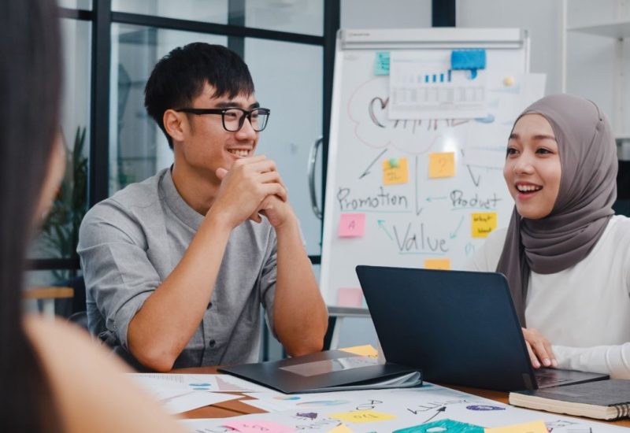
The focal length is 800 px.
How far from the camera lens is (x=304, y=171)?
3.94m

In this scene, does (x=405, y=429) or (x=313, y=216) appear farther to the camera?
(x=313, y=216)

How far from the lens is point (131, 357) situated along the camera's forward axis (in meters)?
1.64

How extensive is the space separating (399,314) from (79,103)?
7.57ft

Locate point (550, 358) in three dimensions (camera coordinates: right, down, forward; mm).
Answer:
(439, 265, 1484)

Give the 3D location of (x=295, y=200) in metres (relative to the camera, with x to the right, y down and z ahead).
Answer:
(-0.10, -0.08, 3.92)

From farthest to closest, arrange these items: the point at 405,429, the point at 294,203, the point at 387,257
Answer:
the point at 294,203 → the point at 387,257 → the point at 405,429

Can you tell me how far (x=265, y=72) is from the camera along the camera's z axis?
3811 millimetres

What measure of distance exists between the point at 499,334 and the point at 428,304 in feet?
0.44

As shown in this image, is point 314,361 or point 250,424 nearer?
point 250,424

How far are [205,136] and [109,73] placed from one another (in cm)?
159

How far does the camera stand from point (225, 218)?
66.7 inches

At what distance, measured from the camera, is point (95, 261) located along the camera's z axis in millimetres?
1719

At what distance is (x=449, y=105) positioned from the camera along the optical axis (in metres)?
3.08

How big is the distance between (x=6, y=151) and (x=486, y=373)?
1.14 m

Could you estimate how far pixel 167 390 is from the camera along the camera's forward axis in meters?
1.32

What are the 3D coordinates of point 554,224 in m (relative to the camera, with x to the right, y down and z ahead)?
(0.57, 0.02, 1.90)

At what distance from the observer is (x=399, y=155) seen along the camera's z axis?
10.1 ft

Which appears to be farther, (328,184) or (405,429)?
(328,184)

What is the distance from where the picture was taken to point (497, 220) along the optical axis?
298 centimetres

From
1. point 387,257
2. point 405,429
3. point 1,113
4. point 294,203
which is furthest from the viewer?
point 294,203

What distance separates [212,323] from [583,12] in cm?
257

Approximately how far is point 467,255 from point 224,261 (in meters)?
1.38
